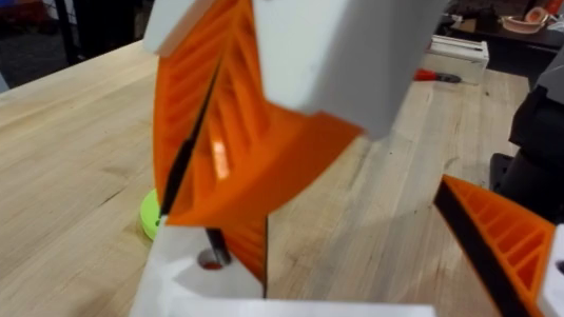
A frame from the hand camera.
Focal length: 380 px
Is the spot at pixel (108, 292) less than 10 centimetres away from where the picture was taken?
No
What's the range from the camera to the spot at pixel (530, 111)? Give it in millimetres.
The camera is 366 millimetres from the spot at pixel (530, 111).
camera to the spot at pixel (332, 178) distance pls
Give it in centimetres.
It's roughly 45.7 centimetres from the lens.
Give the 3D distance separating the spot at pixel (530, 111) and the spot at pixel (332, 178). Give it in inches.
roughly 8.0 inches
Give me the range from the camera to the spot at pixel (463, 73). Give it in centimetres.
About 77.6 centimetres from the camera.
